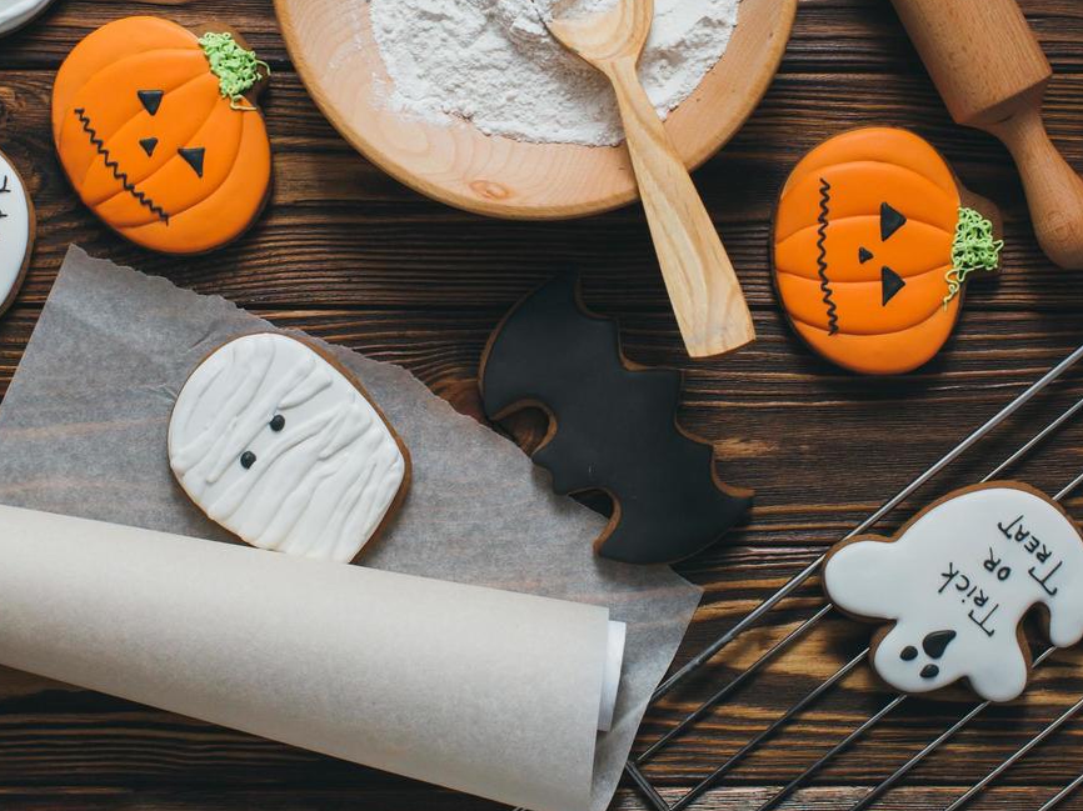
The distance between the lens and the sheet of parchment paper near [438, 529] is 26 inches.
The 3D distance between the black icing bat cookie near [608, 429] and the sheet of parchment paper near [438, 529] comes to 3 inches.
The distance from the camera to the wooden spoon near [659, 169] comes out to 24 inches.
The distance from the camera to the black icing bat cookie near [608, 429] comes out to 25 inches.
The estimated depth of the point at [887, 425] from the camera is 26 inches.
